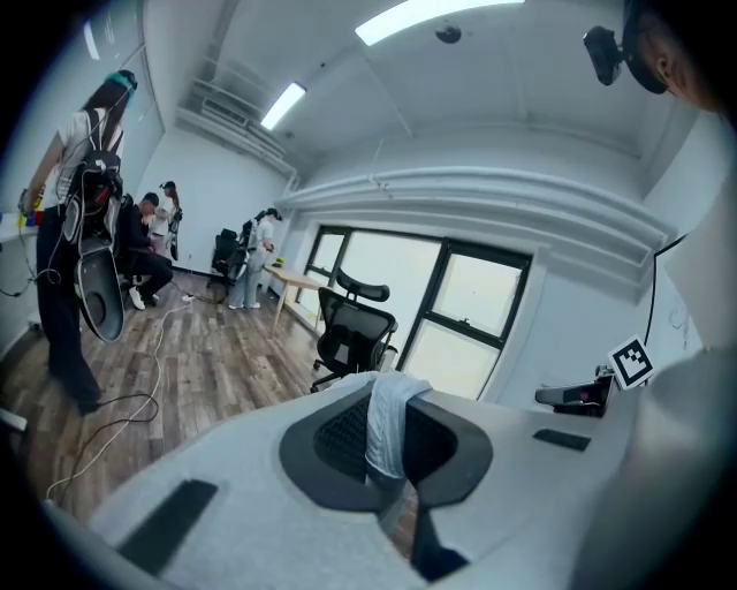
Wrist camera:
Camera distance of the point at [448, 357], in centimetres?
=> 169.9 centimetres.
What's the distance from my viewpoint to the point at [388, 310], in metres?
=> That's 2.215 metres.
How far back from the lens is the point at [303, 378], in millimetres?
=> Looks like 1411 millimetres.
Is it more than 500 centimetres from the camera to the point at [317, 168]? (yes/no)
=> no
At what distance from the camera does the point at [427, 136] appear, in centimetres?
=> The camera is 170.8 centimetres from the point at [427, 136].
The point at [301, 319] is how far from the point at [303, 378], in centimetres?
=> Roughly 147.4 centimetres.
